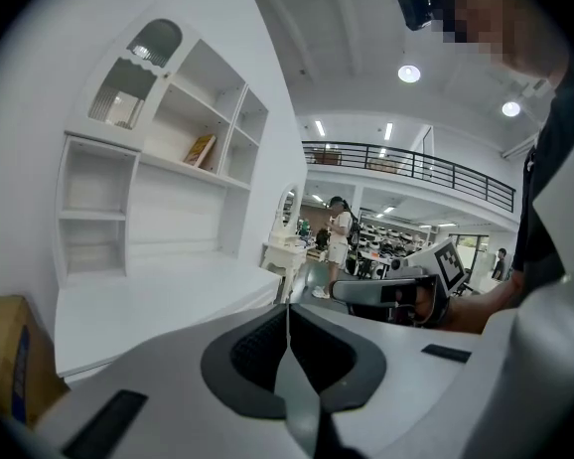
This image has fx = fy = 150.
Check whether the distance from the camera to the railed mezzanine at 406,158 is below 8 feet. No.
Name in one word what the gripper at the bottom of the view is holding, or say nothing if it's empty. Nothing
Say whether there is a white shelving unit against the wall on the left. Yes, there is.
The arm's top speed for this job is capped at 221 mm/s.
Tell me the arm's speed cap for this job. 221 mm/s
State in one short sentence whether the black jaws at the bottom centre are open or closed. The gripper's jaws are closed, with their tips together.
